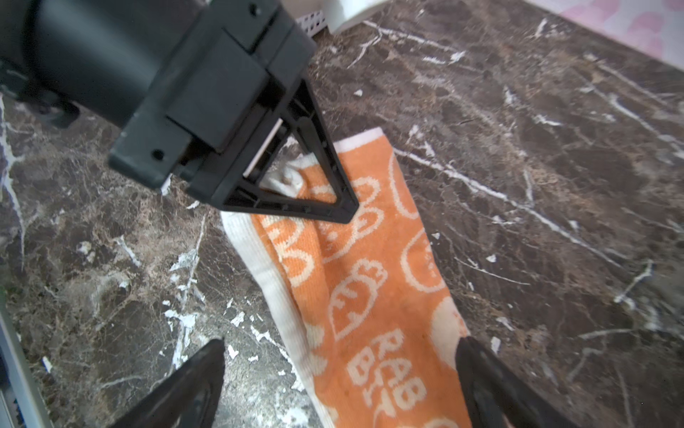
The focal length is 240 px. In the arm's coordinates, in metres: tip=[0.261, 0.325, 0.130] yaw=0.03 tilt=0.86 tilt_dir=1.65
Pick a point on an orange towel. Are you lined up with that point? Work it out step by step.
Orange towel: pixel (369, 282)
Where the gripper would land if it went straight down: (345, 337)
Gap right in the picture ≈ 0.019 m
Gap up in the picture ≈ 0.034 m
Picture right, in the arm's axes = (cos(yaw), sin(yaw)) = (cos(0.03), sin(0.03)) = (1.000, 0.030)
Picture up, in the arm's axes = (-sin(yaw), cos(yaw)) = (-0.030, 1.000)
Move = gap right · picture right + gap up · picture up = 0.019 · (1.000, 0.030) + 0.034 · (-0.030, 1.000) = (0.018, 0.035) m
New position = tip + move = (0.261, 0.325) + (0.018, 0.035) = (0.279, 0.360) m
Distance to move = √(0.018² + 0.035²) = 0.039 m
Lined up (within 0.02 m)? 0.039 ≥ 0.02, so no
